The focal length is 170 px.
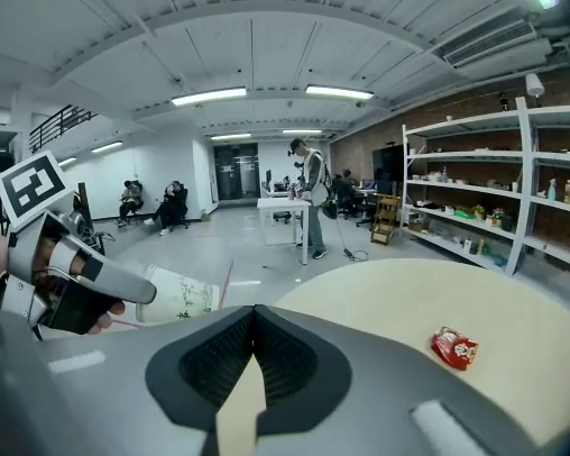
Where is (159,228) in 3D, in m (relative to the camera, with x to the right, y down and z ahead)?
(-3.079, 0.029, 3.528)

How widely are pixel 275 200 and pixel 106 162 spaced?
209.90 inches

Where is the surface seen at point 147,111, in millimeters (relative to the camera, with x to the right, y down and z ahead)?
(-2722, -2419, 2360)

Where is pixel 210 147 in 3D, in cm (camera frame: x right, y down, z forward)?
(-229.7, -256.0, 472.3)

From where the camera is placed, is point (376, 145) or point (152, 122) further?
point (376, 145)

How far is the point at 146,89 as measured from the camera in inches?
69.34

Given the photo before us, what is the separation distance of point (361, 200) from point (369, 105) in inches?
89.07

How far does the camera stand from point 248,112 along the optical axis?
12.437ft

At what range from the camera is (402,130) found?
3201 mm

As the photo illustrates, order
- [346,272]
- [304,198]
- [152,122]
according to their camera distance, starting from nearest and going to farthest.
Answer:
[346,272], [304,198], [152,122]

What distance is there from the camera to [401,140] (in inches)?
130.09

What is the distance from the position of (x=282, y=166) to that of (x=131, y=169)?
451.9cm

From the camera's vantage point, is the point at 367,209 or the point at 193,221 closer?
the point at 367,209

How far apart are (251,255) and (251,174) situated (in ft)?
11.433

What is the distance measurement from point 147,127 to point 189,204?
2.301 metres

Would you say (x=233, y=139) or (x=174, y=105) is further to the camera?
(x=233, y=139)

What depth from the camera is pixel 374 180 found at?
4.004m

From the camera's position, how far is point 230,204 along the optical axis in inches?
205.16

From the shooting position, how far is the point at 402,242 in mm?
2722

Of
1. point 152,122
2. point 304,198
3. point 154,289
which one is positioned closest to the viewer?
point 154,289

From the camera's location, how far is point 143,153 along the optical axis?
347.4 cm

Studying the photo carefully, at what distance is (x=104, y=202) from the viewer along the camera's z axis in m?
3.366

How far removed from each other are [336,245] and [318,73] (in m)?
2.906
